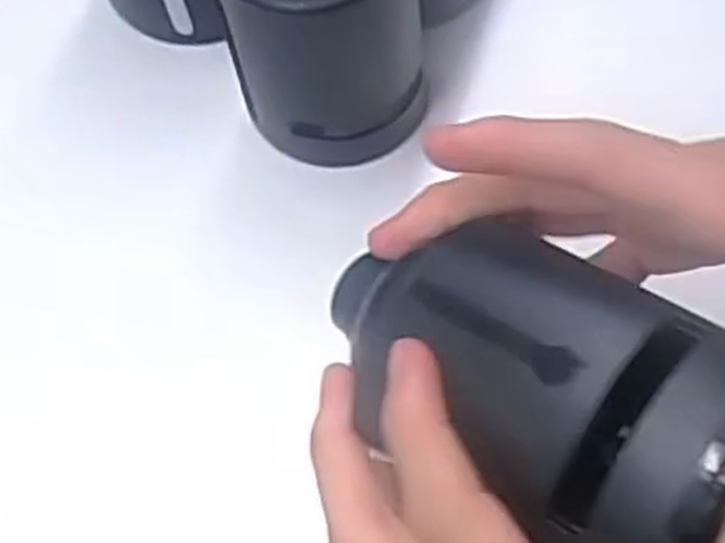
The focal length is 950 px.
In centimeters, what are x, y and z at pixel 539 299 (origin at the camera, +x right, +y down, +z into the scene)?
(4.4, 0.7, 23.4)

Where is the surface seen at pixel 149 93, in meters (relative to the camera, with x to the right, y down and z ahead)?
(-0.092, -0.079, 0.474)

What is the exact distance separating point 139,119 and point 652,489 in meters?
0.339

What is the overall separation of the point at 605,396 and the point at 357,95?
215 mm

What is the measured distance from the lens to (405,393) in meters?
0.221

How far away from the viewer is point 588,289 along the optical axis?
241mm

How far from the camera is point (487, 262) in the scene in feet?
0.815

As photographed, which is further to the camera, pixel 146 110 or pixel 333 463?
pixel 146 110

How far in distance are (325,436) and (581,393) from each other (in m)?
0.074

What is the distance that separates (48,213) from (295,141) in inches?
4.85

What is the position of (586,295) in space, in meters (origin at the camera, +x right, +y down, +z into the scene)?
(0.057, 0.006, 0.237)

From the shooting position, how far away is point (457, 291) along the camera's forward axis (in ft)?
0.776

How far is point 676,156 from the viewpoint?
0.774ft

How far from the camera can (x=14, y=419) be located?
1.388 feet

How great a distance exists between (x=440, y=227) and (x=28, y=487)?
0.751 ft

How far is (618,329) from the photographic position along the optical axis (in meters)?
0.220

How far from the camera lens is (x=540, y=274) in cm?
24.6

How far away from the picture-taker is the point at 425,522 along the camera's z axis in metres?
0.214

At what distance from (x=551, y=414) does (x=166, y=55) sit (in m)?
0.316
